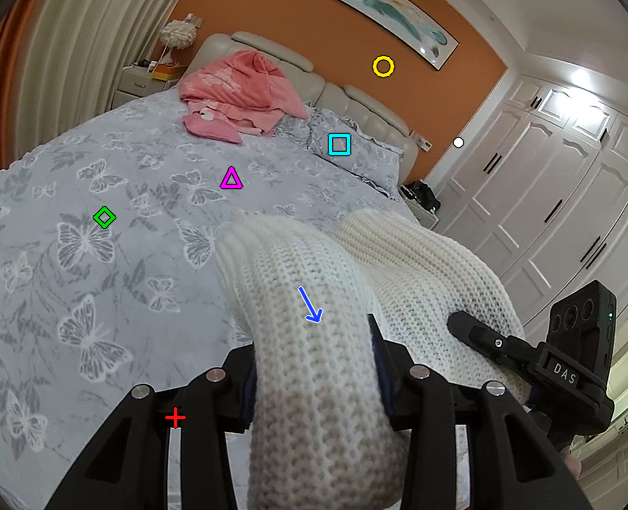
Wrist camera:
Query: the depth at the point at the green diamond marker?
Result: About 14.6 inches.
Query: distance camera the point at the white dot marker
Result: About 84.0 inches.
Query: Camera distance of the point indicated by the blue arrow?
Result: About 3.8 inches.
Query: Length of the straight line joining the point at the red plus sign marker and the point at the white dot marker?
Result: About 109.7 inches.
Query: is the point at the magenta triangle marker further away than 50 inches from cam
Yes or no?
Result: No.
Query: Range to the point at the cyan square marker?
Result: About 56.4 inches.
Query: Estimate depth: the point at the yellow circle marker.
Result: About 64.6 inches.
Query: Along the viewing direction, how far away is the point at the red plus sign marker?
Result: About 2.5 inches.
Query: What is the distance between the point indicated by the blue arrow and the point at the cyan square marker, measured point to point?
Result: About 59.0 inches.
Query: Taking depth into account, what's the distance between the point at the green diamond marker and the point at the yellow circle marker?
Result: About 83.6 inches.
